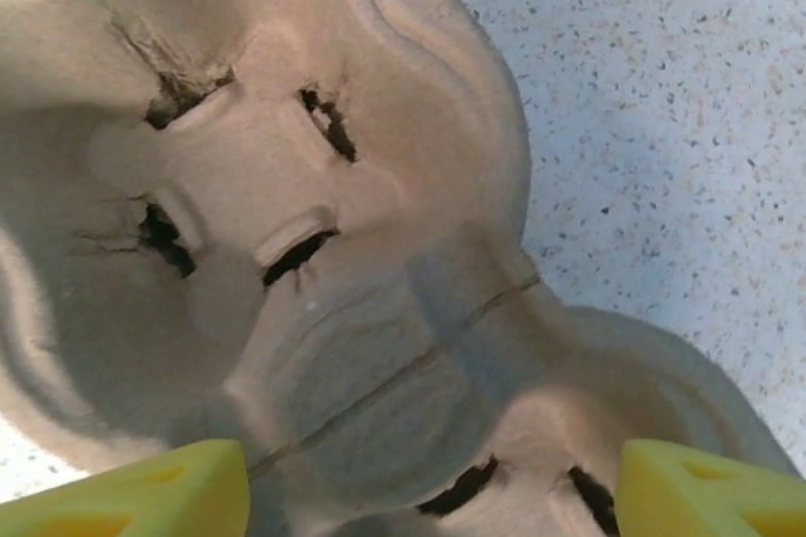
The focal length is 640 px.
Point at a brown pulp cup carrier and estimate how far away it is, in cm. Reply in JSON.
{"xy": [214, 165], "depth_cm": 14.7}
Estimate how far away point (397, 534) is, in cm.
14.4
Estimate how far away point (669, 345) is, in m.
0.126
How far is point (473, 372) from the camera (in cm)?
12.0
